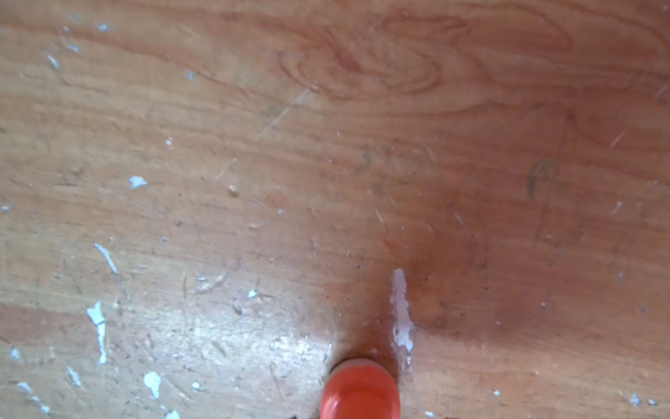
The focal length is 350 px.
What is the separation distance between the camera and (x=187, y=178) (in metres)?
0.12

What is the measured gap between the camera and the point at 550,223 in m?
0.10

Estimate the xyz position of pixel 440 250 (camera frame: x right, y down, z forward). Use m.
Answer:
(0.034, 0.012, 0.110)

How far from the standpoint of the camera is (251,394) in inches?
4.92

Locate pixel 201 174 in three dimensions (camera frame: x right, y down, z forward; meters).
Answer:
(-0.040, -0.009, 0.114)

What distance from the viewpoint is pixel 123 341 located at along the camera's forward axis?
126mm

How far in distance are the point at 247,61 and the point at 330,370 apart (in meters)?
0.10

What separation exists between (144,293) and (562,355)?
0.14 meters

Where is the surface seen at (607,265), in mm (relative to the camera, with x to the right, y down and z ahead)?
(90, 17, 105)

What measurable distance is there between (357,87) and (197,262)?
0.07 metres

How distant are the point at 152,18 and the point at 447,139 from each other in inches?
3.49

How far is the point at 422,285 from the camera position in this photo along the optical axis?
0.11 metres

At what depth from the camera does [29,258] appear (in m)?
0.12

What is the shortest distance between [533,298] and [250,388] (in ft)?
0.34

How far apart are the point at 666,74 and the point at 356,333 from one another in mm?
119

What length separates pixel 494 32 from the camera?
3.89 inches

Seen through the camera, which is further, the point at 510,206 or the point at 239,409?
the point at 239,409

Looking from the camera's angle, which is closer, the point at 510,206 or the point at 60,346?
the point at 510,206

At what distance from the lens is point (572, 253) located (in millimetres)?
106

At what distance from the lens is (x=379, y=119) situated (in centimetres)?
10.6

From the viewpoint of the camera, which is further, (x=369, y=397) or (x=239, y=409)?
(x=239, y=409)
